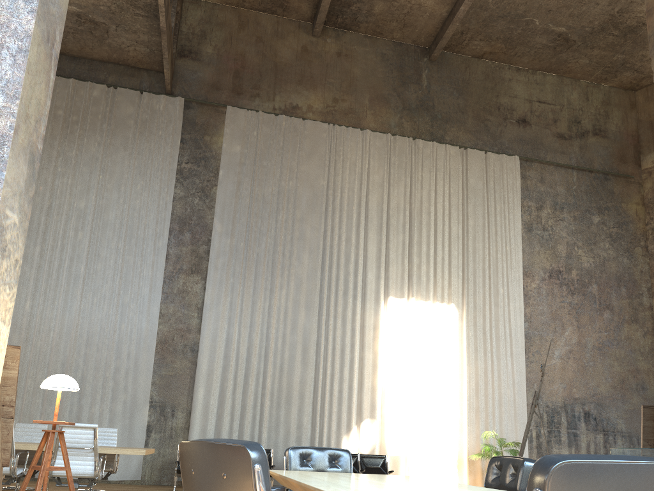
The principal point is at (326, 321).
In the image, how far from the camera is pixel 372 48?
1474cm

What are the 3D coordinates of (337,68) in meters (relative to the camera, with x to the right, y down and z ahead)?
(0.27, -6.48, 14.38)

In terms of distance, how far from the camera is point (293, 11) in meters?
14.1

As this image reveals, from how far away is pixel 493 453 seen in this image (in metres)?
12.1

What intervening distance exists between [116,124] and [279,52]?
14.7ft

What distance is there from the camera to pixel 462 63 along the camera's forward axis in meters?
15.3

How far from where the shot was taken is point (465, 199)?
14156 millimetres

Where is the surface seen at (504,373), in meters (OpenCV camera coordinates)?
(4.26, 1.25, 13.46)

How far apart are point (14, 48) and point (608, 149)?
628 inches

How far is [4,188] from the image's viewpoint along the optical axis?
3.63m

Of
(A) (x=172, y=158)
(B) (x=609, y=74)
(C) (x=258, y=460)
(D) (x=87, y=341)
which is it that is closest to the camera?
(C) (x=258, y=460)

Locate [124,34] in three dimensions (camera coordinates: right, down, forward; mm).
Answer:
(-4351, -6177, 12082)

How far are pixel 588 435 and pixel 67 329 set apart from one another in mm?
12255

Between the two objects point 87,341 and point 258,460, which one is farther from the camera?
point 87,341

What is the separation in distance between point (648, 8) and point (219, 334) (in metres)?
9.12

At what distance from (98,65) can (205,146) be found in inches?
120

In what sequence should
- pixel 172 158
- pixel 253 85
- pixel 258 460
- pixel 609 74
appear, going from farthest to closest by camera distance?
pixel 609 74, pixel 253 85, pixel 172 158, pixel 258 460

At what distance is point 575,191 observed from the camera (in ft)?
50.0

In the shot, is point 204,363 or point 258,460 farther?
point 204,363

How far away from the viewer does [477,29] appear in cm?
1440

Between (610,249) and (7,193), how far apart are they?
593 inches

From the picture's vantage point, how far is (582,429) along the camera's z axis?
13800mm

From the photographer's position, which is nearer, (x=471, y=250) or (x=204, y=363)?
(x=204, y=363)
